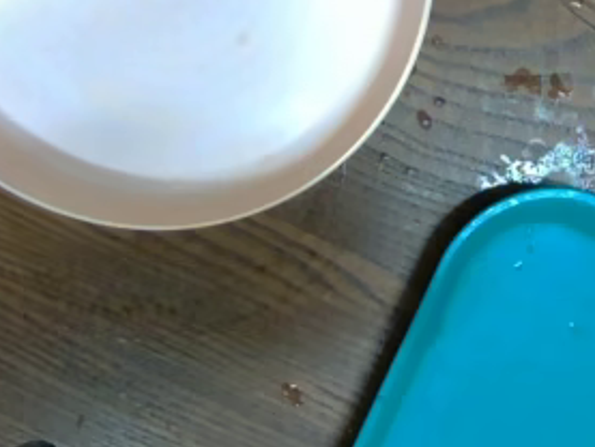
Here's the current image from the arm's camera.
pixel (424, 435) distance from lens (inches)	11.2
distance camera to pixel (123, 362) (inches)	11.2
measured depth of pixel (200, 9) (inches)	10.4
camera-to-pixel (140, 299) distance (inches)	11.1
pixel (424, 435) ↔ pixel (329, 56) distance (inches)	6.2
